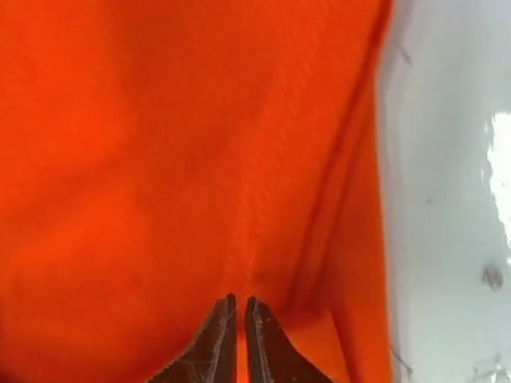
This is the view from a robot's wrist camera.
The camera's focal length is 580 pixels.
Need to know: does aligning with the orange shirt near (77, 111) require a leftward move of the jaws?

Yes

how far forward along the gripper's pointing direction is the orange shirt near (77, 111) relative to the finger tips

The orange shirt near (77, 111) is 2.0 in ahead.

